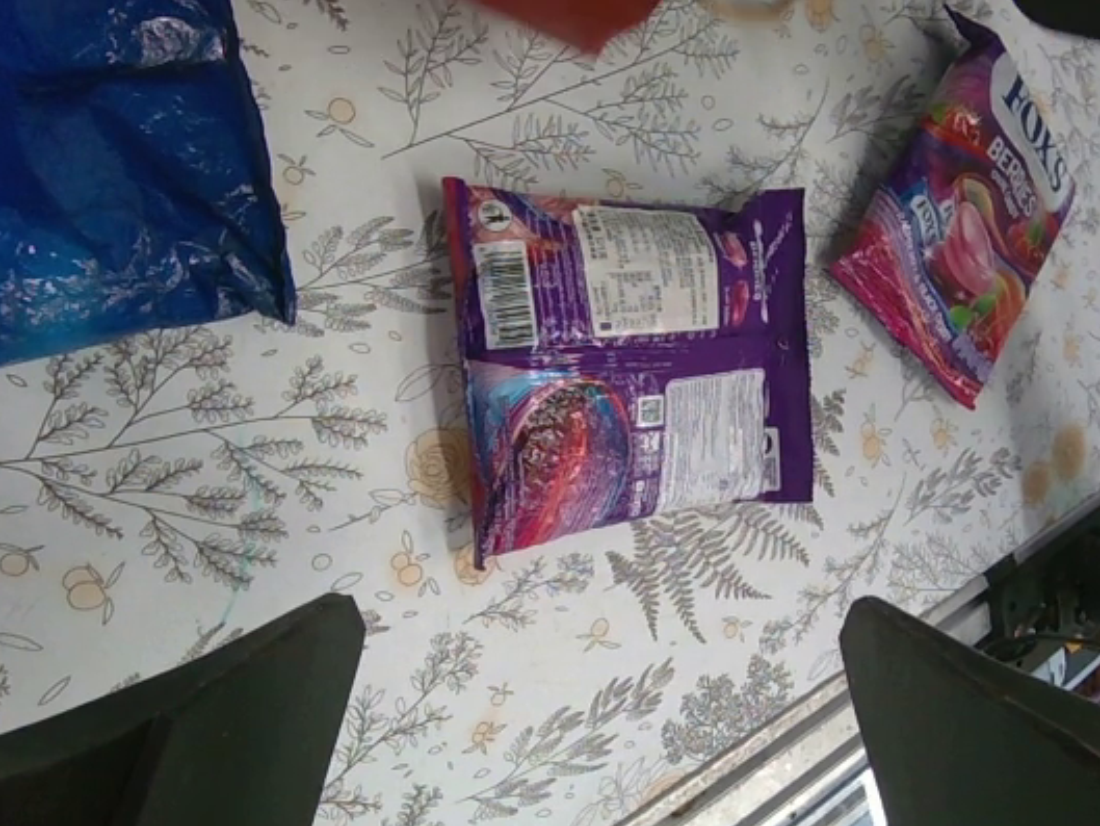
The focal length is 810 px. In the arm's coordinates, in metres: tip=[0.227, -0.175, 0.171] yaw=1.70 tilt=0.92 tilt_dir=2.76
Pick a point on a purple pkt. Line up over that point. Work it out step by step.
Purple pkt: pixel (635, 333)
Where the gripper would land: (352, 517)
Error right in the image ≈ 0.095 m
Error up in the image ≈ 0.065 m
Image right, in the arm's axes = (cos(yaw), sin(yaw)) = (cos(1.70), sin(1.70)) = (-0.129, 0.992)
Image up, in the arm's axes = (-sin(yaw), cos(yaw)) = (-0.992, -0.129)
Move = error right * image right + error up * image up = 0.095 * (-0.129, 0.992) + 0.065 * (-0.992, -0.129) = (-0.077, 0.086) m
New position = tip + move = (0.227, -0.175) + (-0.077, 0.086) = (0.150, -0.089) m
Length of the move = sqrt((-0.077)^2 + 0.086^2) = 0.115 m
Lined up already (within 0.02 m)? 0.115 >= 0.02, so no
